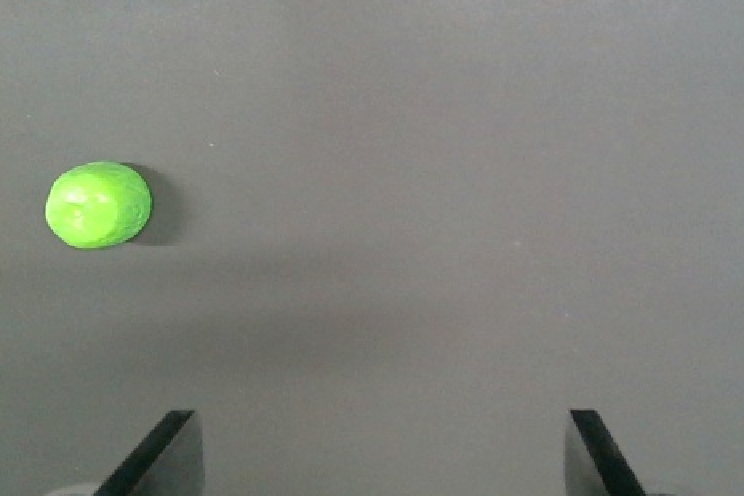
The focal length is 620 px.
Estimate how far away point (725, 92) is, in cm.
54.4
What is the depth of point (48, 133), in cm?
55.4
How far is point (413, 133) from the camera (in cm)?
55.3
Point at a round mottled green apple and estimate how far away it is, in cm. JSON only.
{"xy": [100, 202], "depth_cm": 50.0}
